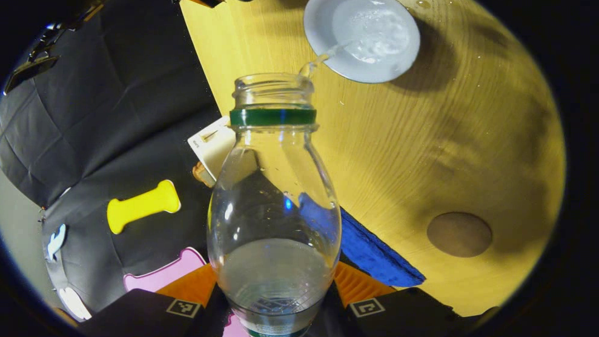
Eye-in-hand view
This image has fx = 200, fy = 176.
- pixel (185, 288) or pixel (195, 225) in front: pixel (185, 288)
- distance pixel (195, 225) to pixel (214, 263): 47.0cm
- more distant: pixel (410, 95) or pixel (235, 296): pixel (410, 95)
